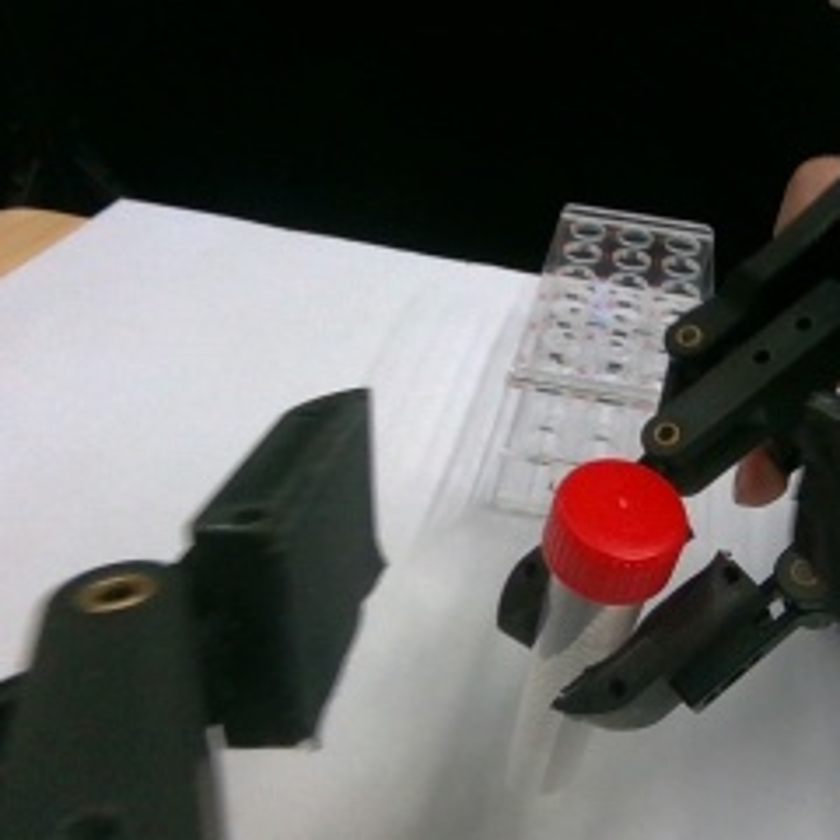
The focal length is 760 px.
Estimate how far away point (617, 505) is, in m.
0.119
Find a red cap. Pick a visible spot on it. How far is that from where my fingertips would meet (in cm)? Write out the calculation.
Where the fingertips would meet: pixel (582, 471), depth ≈ 11.4 cm
Red cap: pixel (617, 516), depth ≈ 11.7 cm
Forward = object depth - fingertip depth = 11.7 - 11.4 = 0.3 cm
Right of the fingertips ≈ 0.6 cm
Down from the fingertips ≈ 0.7 cm
Straight-line distance = √(forward² + right² + down²) = √(0.3² + 0.6² + 0.7²) = 1.0 cm
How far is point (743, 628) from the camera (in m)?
0.132
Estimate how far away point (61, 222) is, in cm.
53.5
